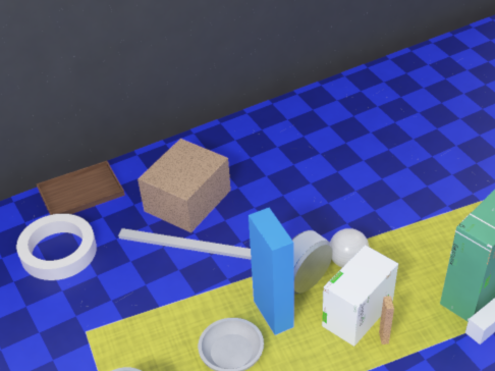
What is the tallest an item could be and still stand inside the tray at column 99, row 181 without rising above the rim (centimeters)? 0.8 centimeters
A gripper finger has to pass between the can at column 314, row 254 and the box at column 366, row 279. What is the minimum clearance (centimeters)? 4.5 centimeters
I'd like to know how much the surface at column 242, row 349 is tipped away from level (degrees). 0°
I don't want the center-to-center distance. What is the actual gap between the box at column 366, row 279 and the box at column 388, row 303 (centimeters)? 1.3 centimeters
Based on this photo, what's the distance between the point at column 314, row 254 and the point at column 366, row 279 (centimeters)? 8.5 centimeters
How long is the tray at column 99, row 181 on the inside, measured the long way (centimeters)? 10.9 centimeters
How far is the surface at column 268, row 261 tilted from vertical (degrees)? 0°
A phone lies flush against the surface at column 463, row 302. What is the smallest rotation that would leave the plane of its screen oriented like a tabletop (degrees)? 90°
